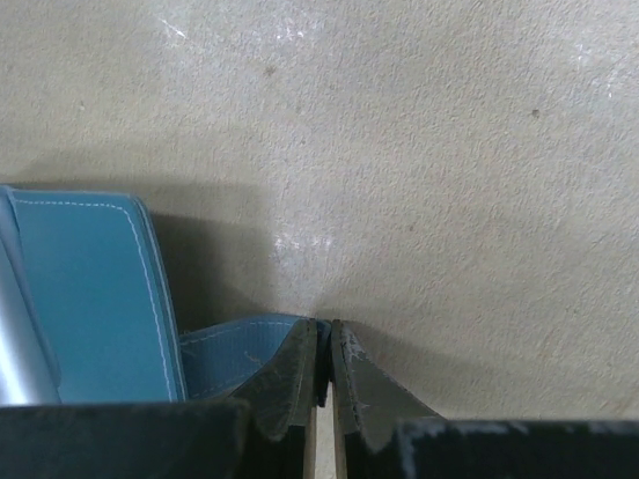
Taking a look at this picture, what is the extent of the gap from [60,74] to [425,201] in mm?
114

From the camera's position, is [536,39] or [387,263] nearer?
[536,39]

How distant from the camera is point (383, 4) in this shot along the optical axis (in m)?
0.123

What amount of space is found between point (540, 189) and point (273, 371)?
3.14 inches

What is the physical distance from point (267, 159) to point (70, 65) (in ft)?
0.218

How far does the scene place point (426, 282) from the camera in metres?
0.140

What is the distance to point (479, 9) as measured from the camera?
0.384 ft

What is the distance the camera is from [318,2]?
0.127m

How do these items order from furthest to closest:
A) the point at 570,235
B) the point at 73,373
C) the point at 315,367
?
the point at 73,373
the point at 570,235
the point at 315,367

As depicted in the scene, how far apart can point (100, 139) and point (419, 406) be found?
125 millimetres

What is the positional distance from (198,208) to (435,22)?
0.084 m

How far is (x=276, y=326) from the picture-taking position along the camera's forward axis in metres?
0.153

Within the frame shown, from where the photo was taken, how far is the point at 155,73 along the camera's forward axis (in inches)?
5.66

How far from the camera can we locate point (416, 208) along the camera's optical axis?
13.5 centimetres

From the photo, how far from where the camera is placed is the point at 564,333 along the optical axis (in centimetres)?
13.4

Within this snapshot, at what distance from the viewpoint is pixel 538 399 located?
0.141 m

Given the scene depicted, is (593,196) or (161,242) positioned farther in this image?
(161,242)

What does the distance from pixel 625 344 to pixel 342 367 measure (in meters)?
0.081

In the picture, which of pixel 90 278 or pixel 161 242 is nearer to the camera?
pixel 90 278

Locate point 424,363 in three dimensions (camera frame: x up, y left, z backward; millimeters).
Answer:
(-37, -31, -147)

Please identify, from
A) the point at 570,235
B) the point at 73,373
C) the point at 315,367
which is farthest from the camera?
the point at 73,373

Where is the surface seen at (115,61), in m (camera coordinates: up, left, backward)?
(0.051, 0.059, -0.146)

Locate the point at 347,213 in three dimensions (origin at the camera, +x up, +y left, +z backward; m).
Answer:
(0.007, -0.008, -0.140)
